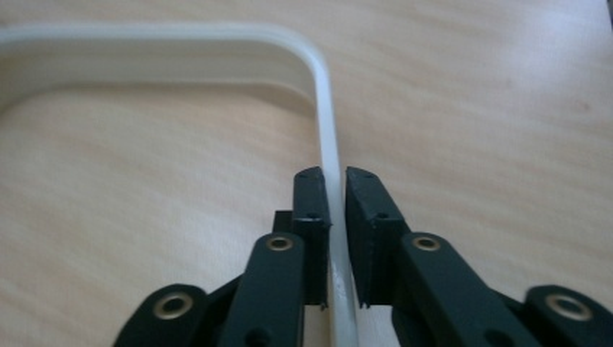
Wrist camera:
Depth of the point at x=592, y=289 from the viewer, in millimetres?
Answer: around 125 mm
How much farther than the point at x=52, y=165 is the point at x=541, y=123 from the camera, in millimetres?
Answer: around 26 mm
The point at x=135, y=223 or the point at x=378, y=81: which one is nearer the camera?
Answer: the point at x=135, y=223
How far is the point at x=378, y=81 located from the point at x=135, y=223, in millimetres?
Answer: around 149 mm
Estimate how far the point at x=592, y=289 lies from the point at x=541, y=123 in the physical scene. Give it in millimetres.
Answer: around 91 mm
